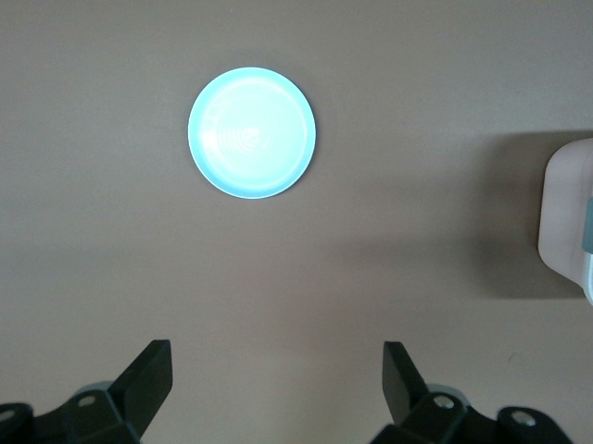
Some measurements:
* **the blue plate_width:** 184 millimetres.
* **lens-to-blue plate distance:** 524 millimetres.
